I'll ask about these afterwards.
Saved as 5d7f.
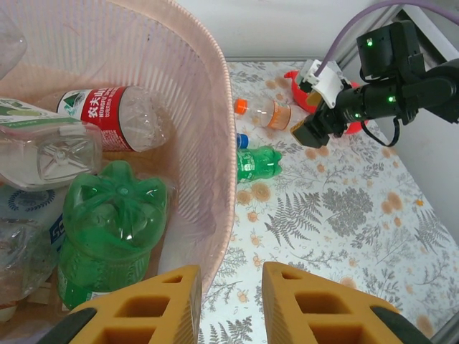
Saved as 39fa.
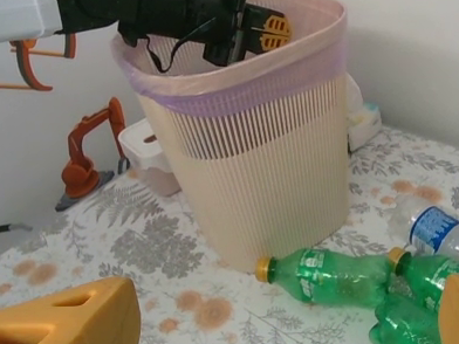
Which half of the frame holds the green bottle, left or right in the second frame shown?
right

